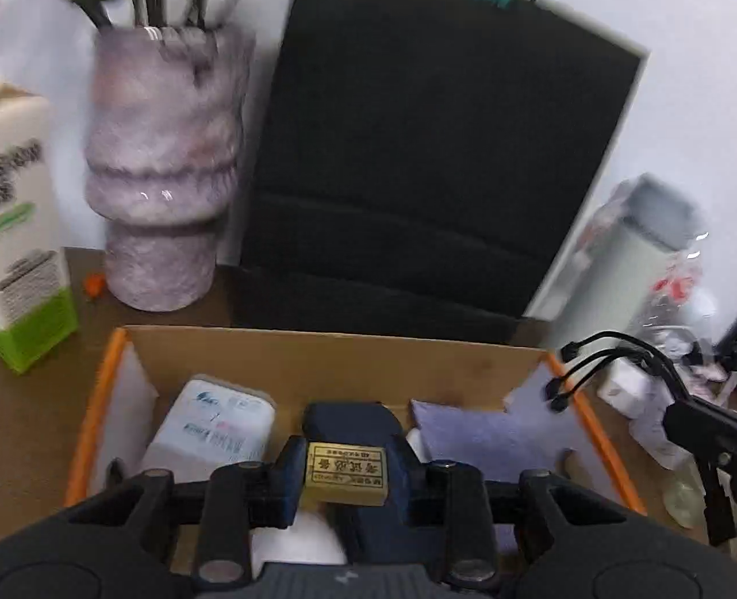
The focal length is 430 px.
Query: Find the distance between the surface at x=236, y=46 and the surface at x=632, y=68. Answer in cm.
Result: 27.8
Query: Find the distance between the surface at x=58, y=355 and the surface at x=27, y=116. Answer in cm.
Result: 18.9
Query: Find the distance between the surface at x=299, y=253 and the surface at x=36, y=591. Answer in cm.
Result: 29.9
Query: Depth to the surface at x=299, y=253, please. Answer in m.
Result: 0.327
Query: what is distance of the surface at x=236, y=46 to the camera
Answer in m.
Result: 0.242
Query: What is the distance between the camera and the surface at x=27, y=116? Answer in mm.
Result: 180
